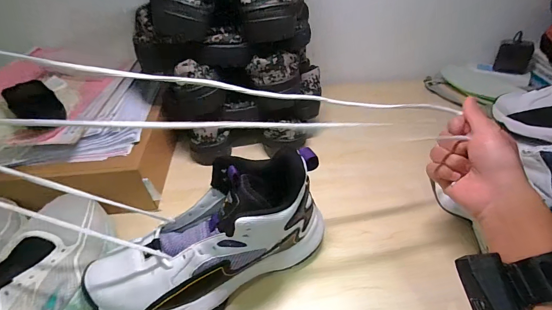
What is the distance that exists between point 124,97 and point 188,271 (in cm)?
33.0

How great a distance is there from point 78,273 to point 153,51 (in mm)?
296

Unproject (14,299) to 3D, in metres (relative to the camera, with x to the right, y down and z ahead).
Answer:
(-0.238, 0.133, 0.298)

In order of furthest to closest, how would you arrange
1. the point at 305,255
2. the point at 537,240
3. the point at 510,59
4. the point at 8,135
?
the point at 510,59 > the point at 8,135 > the point at 305,255 > the point at 537,240

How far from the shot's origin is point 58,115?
17.29 inches

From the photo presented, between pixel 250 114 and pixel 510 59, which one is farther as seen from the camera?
pixel 510 59

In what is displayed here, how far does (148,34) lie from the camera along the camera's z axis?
0.443 metres

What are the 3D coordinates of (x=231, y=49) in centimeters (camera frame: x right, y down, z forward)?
(-6.2, -14.9, 46.0)

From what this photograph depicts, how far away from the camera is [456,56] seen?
0.706 metres

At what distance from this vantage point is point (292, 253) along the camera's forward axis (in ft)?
1.223

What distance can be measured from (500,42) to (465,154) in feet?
1.683

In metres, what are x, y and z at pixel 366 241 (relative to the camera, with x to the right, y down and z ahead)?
(0.122, 0.117, 0.414)

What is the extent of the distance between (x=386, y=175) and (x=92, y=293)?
0.420 m

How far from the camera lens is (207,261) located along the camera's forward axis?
13.30 inches

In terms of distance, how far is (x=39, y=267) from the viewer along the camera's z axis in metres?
0.347

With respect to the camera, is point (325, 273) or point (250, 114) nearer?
point (325, 273)

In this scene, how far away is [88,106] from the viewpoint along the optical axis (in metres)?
0.494

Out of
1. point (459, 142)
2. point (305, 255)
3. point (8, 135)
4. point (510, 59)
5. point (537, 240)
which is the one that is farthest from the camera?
point (510, 59)

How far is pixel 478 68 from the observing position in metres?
0.710

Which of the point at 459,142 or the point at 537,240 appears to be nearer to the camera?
the point at 537,240

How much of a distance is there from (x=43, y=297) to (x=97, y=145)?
0.654 ft

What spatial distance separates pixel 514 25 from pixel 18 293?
91.5cm

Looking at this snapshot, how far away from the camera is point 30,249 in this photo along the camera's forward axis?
364 mm
